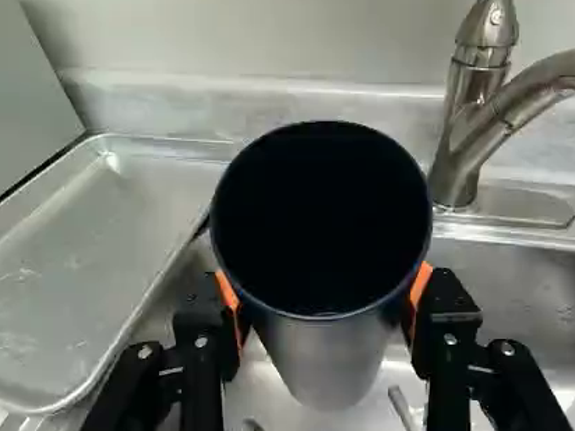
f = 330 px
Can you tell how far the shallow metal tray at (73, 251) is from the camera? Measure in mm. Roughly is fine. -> 351 mm
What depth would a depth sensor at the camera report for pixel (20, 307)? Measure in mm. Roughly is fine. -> 307 mm
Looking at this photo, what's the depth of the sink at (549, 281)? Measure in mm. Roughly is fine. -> 306 mm
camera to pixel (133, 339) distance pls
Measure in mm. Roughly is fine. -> 262 mm
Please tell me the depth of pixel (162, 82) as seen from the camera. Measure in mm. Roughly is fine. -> 436 mm
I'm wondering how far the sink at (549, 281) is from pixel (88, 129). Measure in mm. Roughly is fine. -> 611 mm
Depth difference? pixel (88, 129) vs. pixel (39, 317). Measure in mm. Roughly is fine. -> 206 mm
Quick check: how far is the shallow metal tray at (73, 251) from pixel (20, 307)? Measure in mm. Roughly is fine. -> 63 mm
